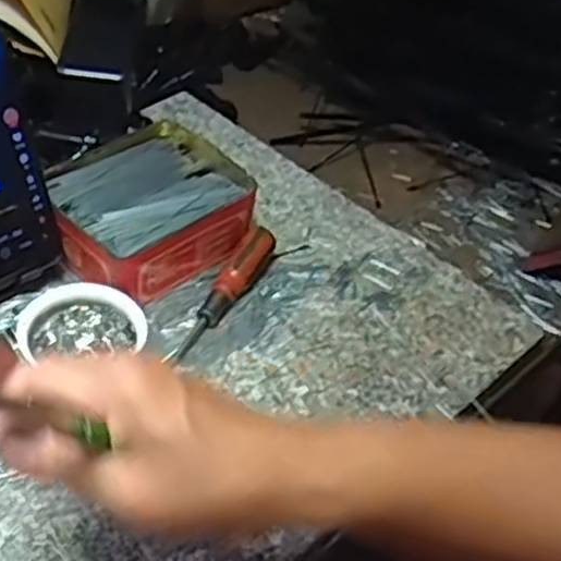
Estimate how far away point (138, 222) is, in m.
0.508
